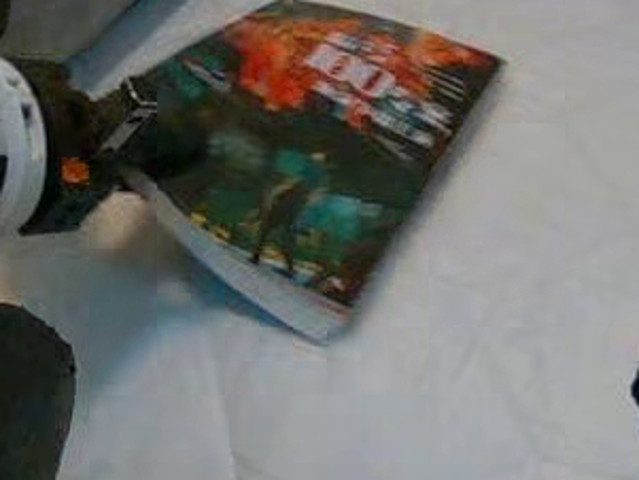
<question>Does point column 593, row 86 sit beyond the 1 meter mark from the camera? (Y/N)</question>
<answer>N</answer>
<question>Does point column 243, row 56 sit beyond the 0.3 meters mark from the camera? (Y/N)</question>
<answer>Y</answer>
<question>Does point column 593, row 283 sit beyond the 0.7 meters mark from the camera? (Y/N)</question>
<answer>N</answer>
